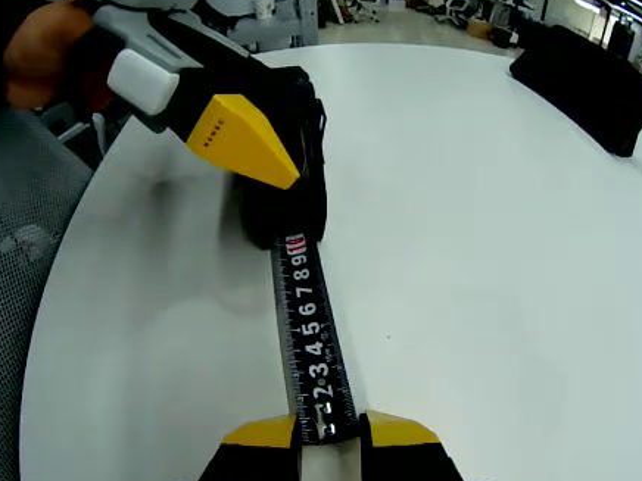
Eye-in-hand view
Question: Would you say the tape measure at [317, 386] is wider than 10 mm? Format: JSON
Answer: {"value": true}

